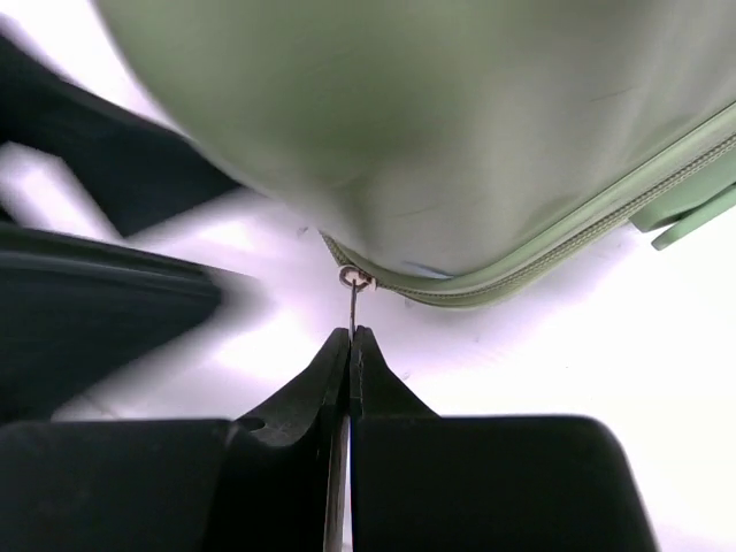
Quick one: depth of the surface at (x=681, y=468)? The camera is 23.2 cm from the surface at (x=681, y=468).
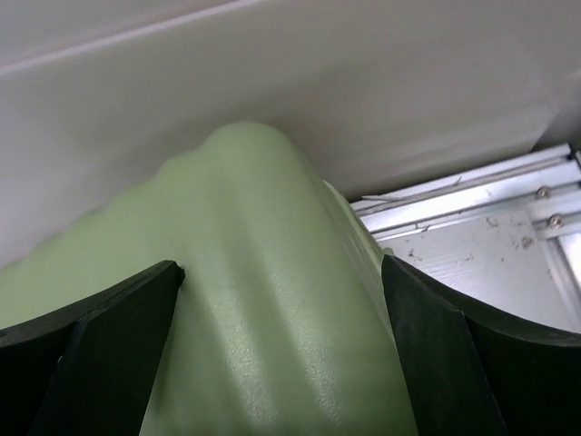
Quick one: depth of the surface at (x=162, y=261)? The camera is 14.4 cm from the surface at (x=162, y=261).
